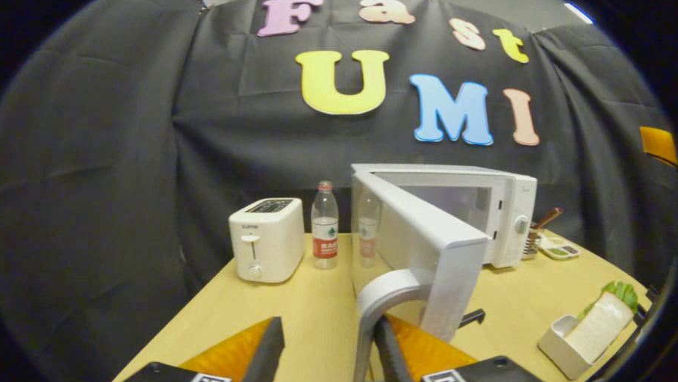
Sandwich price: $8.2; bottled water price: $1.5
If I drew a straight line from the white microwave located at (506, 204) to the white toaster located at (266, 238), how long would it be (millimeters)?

566

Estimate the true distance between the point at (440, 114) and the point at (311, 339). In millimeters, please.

932

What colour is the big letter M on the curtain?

Blue

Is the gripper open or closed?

Open

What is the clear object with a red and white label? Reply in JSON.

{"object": "plastic bottle"}

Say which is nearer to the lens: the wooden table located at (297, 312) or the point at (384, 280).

point at (384, 280)

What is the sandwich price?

$8.2

